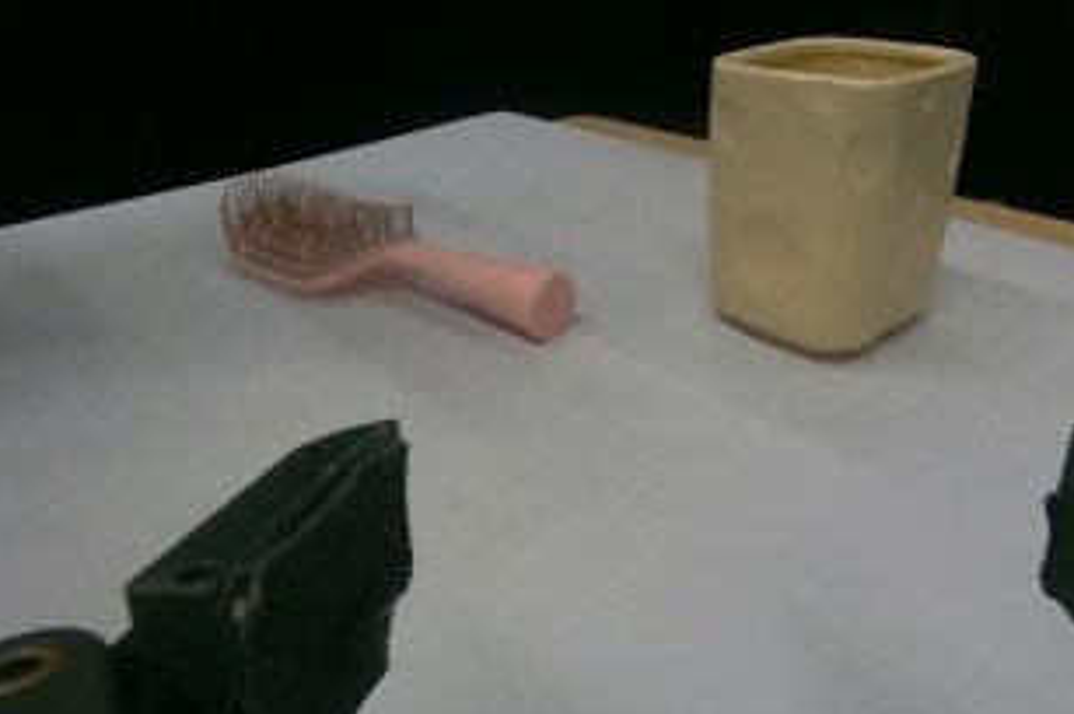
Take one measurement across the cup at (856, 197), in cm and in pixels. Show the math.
Real size ≈ 9.5 cm
Edges: (710, 188), (948, 204)
Size in pixels = √((948 − 710)² + (204 − 188)²) = 239 px
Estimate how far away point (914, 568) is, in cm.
21.9
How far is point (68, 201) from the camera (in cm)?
102.0
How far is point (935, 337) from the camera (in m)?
0.330
